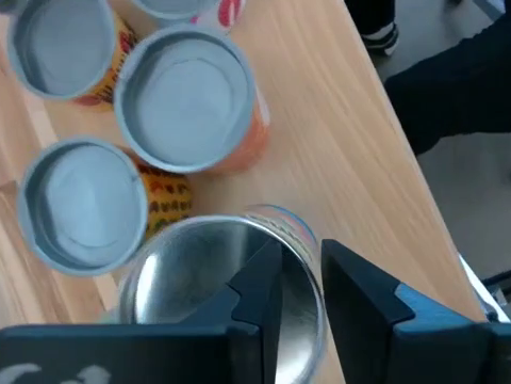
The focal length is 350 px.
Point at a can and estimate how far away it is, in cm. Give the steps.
Pixel: (193, 113)
Endpoints: (192, 26), (192, 172)
Apparent size = 172 − 26 = 146 px
Physical size ≈ 6.5 cm
Distance = focal length × physical size / apparent size = 350 × 6.5 / 146 = 15.6 cm
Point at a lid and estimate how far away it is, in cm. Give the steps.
Pixel: (81, 203)
Endpoints: (82, 138), (82, 274)
Apparent size = 274 − 138 = 136 px
Physical size ≈ 6.3 cm
Distance = focal length × physical size / apparent size = 350 × 6.3 / 136 = 16.2 cm
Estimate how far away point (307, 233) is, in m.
0.184
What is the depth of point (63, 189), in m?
0.166
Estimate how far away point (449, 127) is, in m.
0.535
